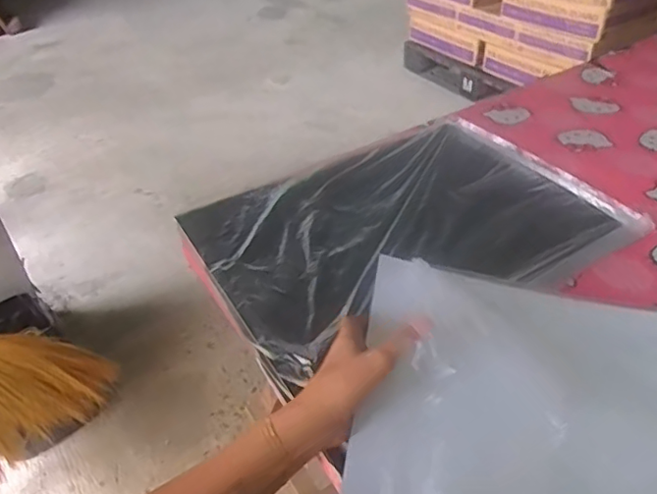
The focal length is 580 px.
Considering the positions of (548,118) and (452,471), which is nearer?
(452,471)

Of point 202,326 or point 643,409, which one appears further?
point 202,326

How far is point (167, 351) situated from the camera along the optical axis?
1.85 meters

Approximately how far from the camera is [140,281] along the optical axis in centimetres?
219.0

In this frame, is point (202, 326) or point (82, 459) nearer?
point (82, 459)

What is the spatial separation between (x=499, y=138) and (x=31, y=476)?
1509 millimetres

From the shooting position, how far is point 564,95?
1125 millimetres

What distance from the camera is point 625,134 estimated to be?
1.00 metres

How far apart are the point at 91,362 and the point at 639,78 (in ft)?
4.76

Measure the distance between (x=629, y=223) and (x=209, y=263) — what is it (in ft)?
1.86

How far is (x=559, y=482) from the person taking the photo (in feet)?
1.51

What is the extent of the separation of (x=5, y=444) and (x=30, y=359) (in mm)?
238

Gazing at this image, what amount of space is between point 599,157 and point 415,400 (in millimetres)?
662

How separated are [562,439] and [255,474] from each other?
25.5 cm

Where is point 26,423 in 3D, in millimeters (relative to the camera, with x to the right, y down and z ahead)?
(-764, 446, 1435)

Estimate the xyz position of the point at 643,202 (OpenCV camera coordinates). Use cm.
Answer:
(45.0, -6.3, 83.4)

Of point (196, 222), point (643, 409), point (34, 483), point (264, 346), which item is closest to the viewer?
point (643, 409)

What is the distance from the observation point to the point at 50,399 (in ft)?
4.78

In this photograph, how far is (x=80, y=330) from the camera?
1.99 m

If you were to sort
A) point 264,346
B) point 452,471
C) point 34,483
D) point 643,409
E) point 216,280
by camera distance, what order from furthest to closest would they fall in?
point 34,483 → point 216,280 → point 264,346 → point 643,409 → point 452,471

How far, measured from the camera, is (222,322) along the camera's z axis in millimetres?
1877

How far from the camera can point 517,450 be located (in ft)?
1.54

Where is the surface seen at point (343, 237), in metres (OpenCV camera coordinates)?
(0.020, -0.013, 0.781)
